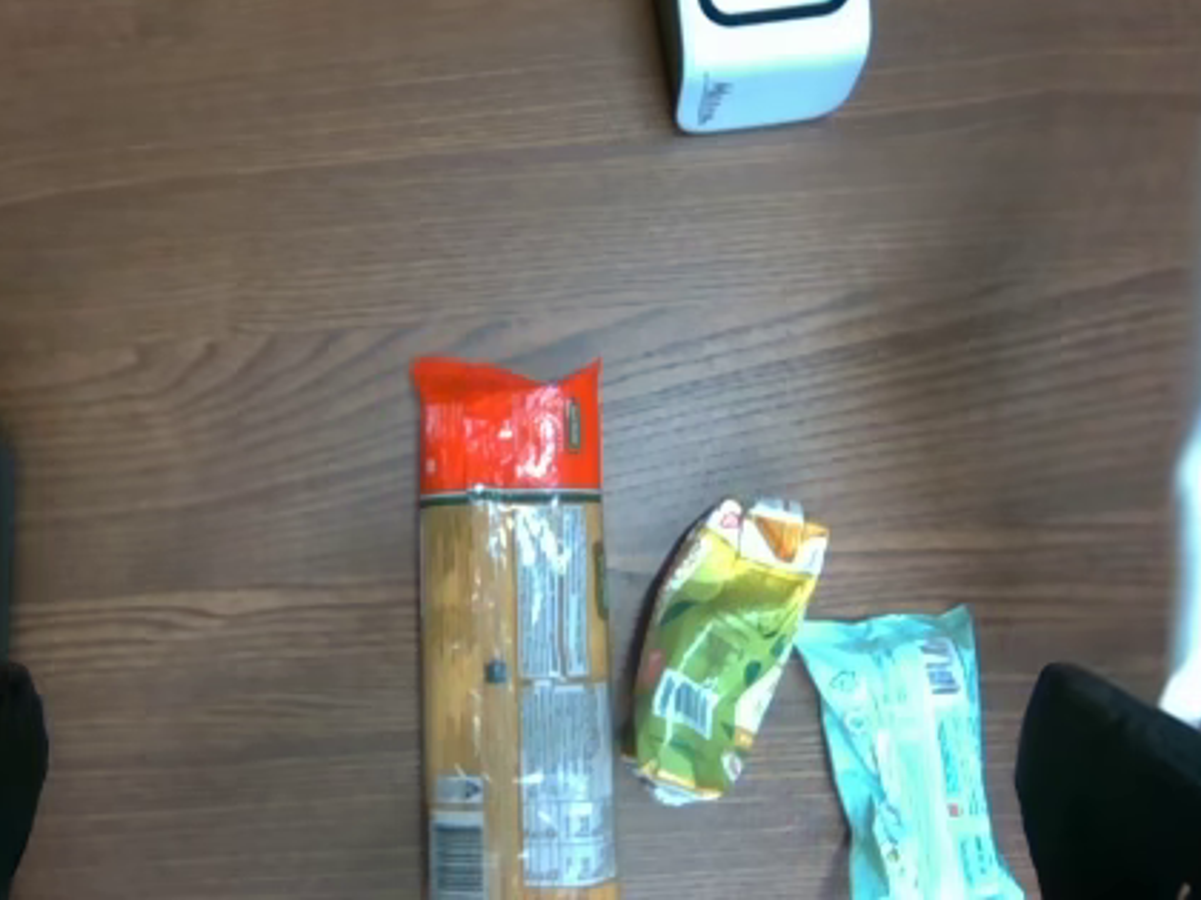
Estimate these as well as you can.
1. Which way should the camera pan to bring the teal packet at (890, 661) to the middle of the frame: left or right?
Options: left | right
right
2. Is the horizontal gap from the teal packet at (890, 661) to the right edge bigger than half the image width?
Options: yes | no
no
